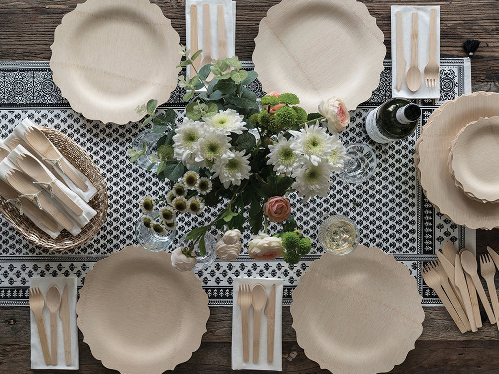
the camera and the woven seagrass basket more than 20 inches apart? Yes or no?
Yes
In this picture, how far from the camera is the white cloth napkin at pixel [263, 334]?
47.5 inches
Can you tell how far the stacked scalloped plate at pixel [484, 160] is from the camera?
45.9 inches
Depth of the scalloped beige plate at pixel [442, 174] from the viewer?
45.7 inches
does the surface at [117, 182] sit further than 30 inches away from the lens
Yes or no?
Yes
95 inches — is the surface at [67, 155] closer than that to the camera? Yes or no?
Yes
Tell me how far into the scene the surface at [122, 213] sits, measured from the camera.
47.8 inches
